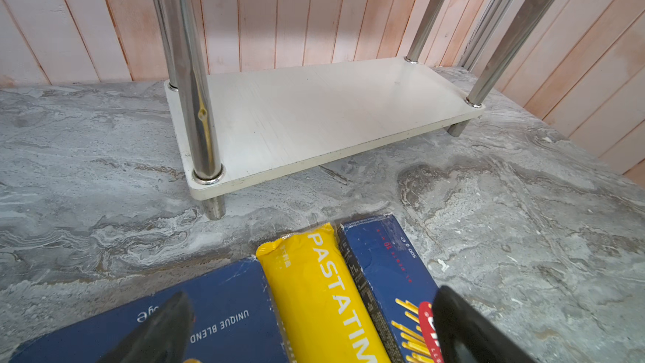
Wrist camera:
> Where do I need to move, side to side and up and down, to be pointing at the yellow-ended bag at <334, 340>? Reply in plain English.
You point straight at the yellow-ended bag after moving 0.8 in to the right and 4.9 in down.
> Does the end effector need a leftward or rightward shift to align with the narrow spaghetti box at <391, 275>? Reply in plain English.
Horizontally, the narrow spaghetti box at <391, 275> is offset from the gripper to the right.
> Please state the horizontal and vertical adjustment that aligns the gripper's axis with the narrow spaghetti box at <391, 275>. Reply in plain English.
To center the narrow spaghetti box at <391, 275> on the tool axis, the gripper moves 3.0 in to the right and 4.3 in down.
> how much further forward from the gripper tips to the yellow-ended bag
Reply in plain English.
Ignoring sideways offset, the yellow-ended bag is ahead of the fingertips along the approach axis by 2.2 in.
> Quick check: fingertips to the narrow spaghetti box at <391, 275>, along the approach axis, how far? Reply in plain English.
Along the gripper's pointing direction, the narrow spaghetti box at <391, 275> lies ahead of the fingertips by 4.0 in.
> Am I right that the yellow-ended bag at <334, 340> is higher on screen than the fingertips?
No.
